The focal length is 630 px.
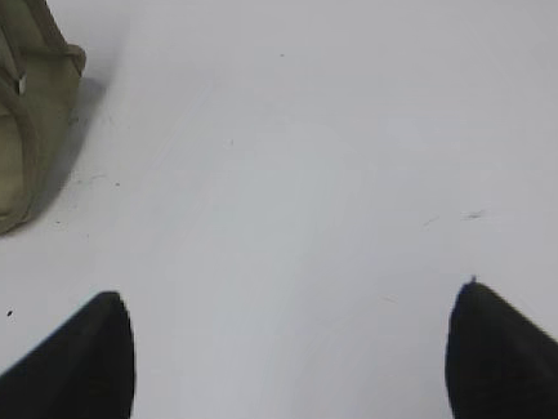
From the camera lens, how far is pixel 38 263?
39.9 centimetres

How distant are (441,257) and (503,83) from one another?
6.48 inches

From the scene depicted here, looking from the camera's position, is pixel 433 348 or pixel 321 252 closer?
pixel 433 348

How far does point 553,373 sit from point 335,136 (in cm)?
37.0

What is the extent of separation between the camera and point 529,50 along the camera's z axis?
48.7cm

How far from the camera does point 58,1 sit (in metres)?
0.55

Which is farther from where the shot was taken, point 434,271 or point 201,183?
point 201,183

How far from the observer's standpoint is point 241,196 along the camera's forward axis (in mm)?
421

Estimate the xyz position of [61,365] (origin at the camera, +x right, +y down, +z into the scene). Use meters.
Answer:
(-0.031, 0.022, 0.092)

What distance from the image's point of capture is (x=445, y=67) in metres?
0.48

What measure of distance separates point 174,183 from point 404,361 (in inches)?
7.54

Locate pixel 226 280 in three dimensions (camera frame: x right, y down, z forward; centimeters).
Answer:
(-3.2, 4.3, 38.4)

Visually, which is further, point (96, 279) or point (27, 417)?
point (96, 279)

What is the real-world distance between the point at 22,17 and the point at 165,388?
0.24 m

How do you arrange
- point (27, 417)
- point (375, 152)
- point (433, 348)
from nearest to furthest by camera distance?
1. point (27, 417)
2. point (433, 348)
3. point (375, 152)

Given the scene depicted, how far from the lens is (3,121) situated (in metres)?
0.39

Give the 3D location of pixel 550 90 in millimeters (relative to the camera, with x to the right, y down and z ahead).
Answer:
(200, -87, 461)

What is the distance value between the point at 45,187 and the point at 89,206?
3.7cm

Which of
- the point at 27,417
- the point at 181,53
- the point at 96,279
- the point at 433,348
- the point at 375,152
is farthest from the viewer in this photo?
the point at 181,53

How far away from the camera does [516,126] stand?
1.454 ft

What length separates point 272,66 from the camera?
0.49 m

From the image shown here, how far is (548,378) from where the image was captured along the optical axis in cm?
8.4

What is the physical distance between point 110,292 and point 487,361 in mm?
316
